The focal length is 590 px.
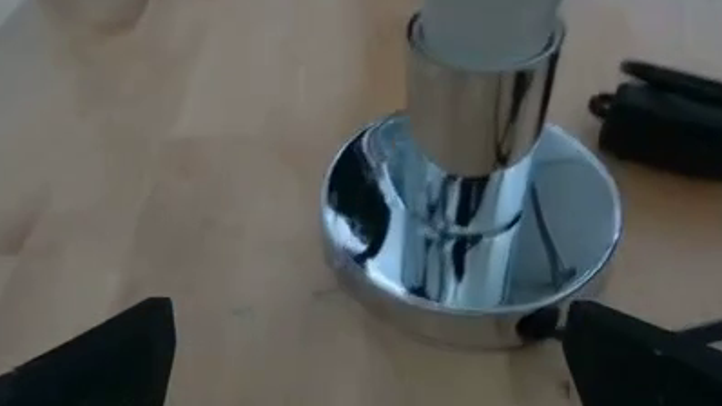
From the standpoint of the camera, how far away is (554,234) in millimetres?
191

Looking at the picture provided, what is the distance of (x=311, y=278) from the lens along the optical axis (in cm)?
20.3

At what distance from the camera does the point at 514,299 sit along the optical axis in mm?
175

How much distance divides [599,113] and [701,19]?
12.5 centimetres

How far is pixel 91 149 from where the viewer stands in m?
0.258

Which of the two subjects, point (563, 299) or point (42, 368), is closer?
point (42, 368)

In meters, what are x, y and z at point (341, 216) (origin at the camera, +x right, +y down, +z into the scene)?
(-0.007, 0.005, 0.200)

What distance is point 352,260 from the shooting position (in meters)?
0.188

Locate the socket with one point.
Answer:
[470, 220]

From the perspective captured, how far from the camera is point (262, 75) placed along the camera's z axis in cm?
29.9

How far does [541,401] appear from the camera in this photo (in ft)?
0.554

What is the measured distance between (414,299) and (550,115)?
132mm

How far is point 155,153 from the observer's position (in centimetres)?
25.5

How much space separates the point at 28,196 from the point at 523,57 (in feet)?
0.661

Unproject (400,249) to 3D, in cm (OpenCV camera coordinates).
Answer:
(1.2, 1.5, 18.8)

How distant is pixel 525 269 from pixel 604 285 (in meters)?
0.034

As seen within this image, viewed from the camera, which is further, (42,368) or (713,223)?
(713,223)

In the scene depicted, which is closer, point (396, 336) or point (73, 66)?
point (396, 336)
